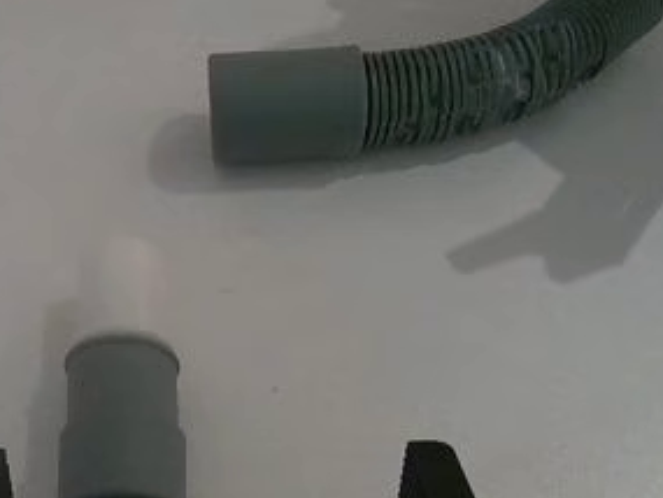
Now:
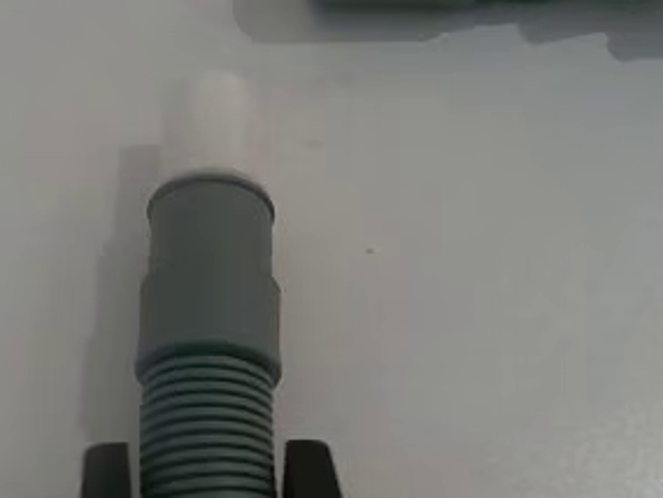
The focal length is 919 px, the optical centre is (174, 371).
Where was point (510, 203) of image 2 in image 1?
[400, 336]
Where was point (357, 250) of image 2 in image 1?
[260, 388]
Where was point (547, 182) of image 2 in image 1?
[434, 314]
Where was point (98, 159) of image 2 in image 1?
[26, 315]
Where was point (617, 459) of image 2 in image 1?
out of view
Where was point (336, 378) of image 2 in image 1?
out of view
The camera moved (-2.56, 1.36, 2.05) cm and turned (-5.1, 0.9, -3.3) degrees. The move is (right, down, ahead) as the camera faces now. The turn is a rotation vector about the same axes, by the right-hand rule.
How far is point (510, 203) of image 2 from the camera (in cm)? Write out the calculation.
Same point in image 1: (400, 336)
Lens distortion: small
Corrected for the turn = (400, 336) rotated by (5.1, -0.9, 3.3) degrees = (390, 267)
Disparity in x = 390 - 510 = -120 px
Pixels from centre = 390 - 174 = 216 px
Depth = (focal length * move right - pixels from centre * move ahead) / disparity = (919 * (-2.56) - 216 * 2.05) / (-120) = (-2352.64 - 442.8) / (-120) = -2795.44 / (-120) = 23.3 cm
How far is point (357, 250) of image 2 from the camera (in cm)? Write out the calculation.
Same point in image 1: (260, 388)
Lens distortion: small
Corrected for the turn = (260, 388) rotated by (5.1, -0.9, 3.3) degrees = (247, 311)
Disparity in x = 247 - 357 = -110 px
Pixels from centre = 247 - 174 = 73 px
Depth = (focal length * move right - pixels from centre * move ahead) / disparity = (919 * (-2.56) - 73 * 2.05) / (-110) = (-2352.64 - 149.65) / (-110) = -2502.29 / (-110) = 22.7 cm
